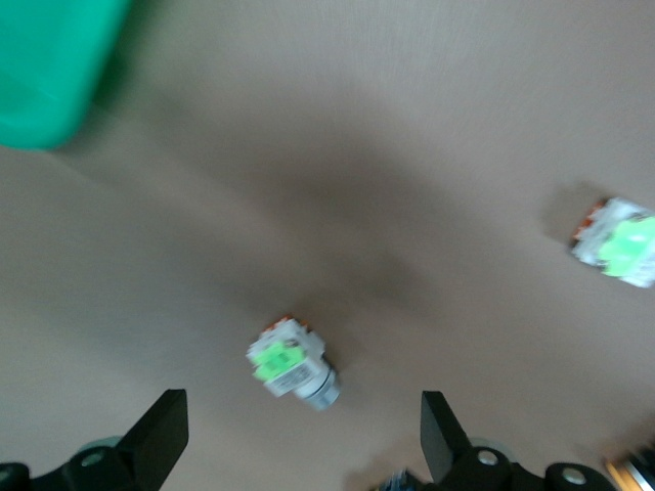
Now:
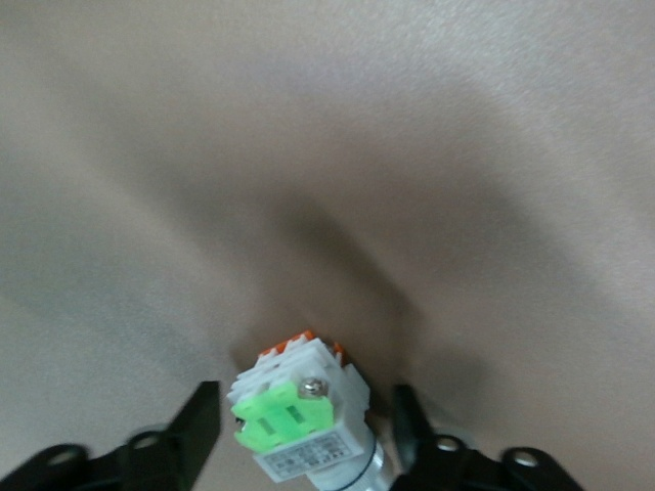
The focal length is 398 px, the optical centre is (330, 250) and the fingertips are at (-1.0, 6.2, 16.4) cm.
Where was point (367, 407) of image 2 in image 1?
[323, 351]
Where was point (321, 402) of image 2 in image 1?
[295, 349]
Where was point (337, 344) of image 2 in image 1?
[304, 320]
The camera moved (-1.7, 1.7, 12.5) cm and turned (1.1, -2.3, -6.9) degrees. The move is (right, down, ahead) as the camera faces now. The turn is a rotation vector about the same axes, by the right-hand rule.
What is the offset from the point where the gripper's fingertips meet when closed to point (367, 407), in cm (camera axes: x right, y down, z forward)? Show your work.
Same point in image 1: (323, 351)
Lens distortion: small
Corrected for the turn = (323, 351) rotated by (-1.1, 2.3, 6.9) degrees = (326, 358)
Parallax in y = 358 - 407 = -49 px
Pixels from centre = 358 - 250 = 108 px
Depth = (focal length * move down - pixels from centre * move ahead) / parallax = (398 * 1.7 - 108 * 12.5) / (-49) = (676.6 - 1350) / (-49) = -673.4 / (-49) = 13.7 cm
Right of the camera = (x - centre x) * depth / focal length = (367 - 330) * 13.7 / 398 = 1.3 cm
Down from the camera = (y - centre y) * depth / focal length = (407 - 250) * 13.7 / 398 = 5.4 cm
Offset = (right, down, depth) - fingertips = (1.3, 5.4, 13.7) - (-1.0, 6.2, 16.4) = (2.3, -0.8, -2.7) cm
Between the fingers? maybe
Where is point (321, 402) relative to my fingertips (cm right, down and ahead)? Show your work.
Same point in image 1: (295, 349)
Lens distortion: small
Corrected for the turn = (295, 349) rotated by (-1.1, 2.3, 6.9) degrees = (299, 353)
Parallax in y = 353 - 402 = -49 px
Pixels from centre = 353 - 250 = 103 px
Depth = (focal length * move down - pixels from centre * move ahead) / parallax = (398 * 1.7 - 103 * 12.5) / (-49) = (676.6 - 1287.5) / (-49) = -610.9 / (-49) = 12.5 cm
Right of the camera = (x - centre x) * depth / focal length = (321 - 330) * 12.5 / 398 = -0.3 cm
Down from the camera = (y - centre y) * depth / focal length = (402 - 250) * 12.5 / 398 = 4.8 cm
Offset = (right, down, depth) - fingertips = (-0.3, 4.8, 12.5) - (-1.0, 6.2, 16.4) = (0.7, -1.4, -3.9) cm
Between the fingers? maybe
